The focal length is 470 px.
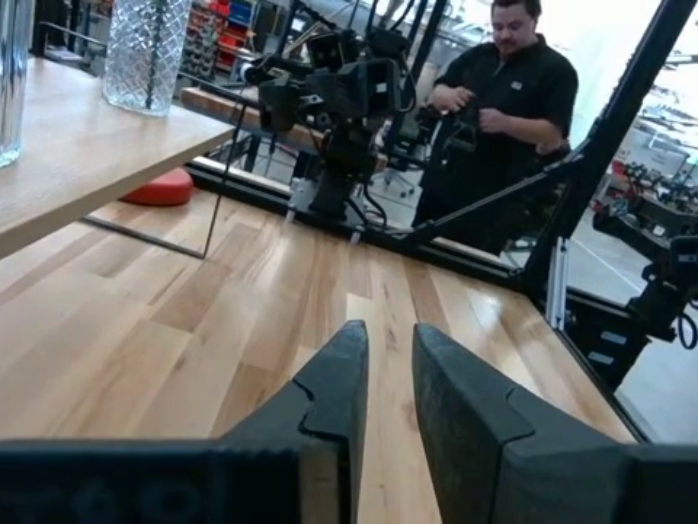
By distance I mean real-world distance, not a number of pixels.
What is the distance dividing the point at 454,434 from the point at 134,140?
321mm

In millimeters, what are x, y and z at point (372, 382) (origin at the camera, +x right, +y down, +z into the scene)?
(22, 109, 425)

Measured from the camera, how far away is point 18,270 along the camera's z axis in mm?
402

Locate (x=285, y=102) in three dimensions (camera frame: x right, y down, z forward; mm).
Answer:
(-76, -192, 570)

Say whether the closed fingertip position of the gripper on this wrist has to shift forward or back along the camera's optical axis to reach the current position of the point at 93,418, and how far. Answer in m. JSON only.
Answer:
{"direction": "forward", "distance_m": 0.182}

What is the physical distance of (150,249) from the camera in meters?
0.514

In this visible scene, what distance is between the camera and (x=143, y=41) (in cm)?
37.8

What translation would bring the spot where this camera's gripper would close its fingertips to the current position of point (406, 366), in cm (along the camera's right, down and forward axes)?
(4.6, 8.4, 36.0)

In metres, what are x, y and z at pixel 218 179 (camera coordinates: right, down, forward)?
(-0.209, -0.132, 0.758)

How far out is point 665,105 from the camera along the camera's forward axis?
13.981 ft

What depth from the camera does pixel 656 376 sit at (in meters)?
3.284

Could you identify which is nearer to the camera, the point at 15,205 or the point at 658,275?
the point at 15,205

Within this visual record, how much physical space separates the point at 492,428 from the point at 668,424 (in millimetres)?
3358

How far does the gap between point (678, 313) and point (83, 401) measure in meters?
0.904

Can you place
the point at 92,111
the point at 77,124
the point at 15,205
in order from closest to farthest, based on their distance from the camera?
the point at 15,205, the point at 77,124, the point at 92,111

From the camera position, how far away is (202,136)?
402mm

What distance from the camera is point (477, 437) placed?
0.215 feet

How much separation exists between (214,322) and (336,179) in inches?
15.03

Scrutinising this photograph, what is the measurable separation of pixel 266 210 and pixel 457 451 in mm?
711

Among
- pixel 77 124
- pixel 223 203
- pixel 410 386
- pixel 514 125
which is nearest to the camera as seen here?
pixel 77 124

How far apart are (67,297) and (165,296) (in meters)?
0.080

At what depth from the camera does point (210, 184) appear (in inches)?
29.44

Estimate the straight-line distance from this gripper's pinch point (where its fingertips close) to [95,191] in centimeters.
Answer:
18.8

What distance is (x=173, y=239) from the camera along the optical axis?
554 mm

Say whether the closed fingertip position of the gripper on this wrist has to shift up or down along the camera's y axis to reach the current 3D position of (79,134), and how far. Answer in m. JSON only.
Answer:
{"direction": "up", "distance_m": 0.100}

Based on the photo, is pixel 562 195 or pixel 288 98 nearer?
pixel 288 98
